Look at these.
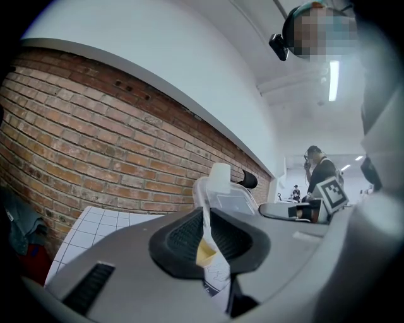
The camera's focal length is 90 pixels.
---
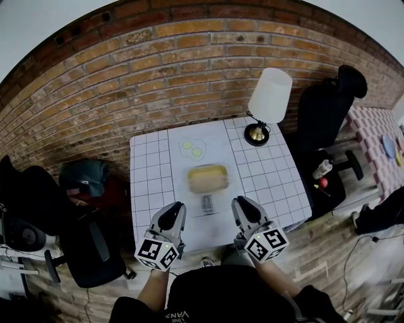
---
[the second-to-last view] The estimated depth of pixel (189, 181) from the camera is 25.2 in.
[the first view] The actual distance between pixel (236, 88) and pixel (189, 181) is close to 40.0 in.
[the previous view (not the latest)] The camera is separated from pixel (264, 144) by 52.5 in.
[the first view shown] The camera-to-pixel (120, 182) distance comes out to 14.7 in.
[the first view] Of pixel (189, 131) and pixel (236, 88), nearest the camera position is pixel (189, 131).
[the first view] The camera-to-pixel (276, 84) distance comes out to 45.9 in.
